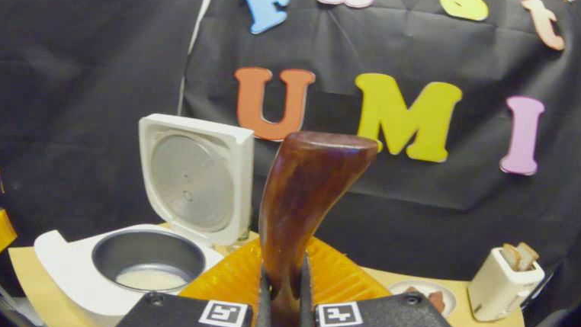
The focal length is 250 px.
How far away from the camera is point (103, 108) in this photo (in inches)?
33.44

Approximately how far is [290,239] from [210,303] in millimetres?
41

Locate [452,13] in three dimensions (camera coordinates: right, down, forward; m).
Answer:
(0.638, -0.624, 0.611)

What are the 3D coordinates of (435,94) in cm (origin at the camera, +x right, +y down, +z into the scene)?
(49.9, -25.0, 70.3)

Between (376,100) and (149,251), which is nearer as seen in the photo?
(149,251)

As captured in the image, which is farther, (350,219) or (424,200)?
(350,219)

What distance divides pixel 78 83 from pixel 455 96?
148.7 centimetres

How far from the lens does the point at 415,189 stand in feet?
2.519

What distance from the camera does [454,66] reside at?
65.5 centimetres

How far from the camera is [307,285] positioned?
0.303ft

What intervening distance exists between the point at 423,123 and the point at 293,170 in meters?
0.811

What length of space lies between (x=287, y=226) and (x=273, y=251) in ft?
0.056

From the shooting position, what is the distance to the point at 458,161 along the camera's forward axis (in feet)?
2.288

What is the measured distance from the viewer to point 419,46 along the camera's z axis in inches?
27.19

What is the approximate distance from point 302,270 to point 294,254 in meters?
0.018

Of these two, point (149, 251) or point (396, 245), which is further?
point (396, 245)

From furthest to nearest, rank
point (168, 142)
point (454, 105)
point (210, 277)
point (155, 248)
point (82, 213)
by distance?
point (82, 213)
point (454, 105)
point (155, 248)
point (168, 142)
point (210, 277)

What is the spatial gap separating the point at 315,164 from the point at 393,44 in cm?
88.0

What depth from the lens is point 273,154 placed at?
0.894 m

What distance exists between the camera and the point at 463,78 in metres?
0.647

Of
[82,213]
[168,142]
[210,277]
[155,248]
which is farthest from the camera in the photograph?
[82,213]

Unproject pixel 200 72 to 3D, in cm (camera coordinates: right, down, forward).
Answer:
(-36.6, -41.0, 88.2)

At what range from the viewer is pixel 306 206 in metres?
0.081
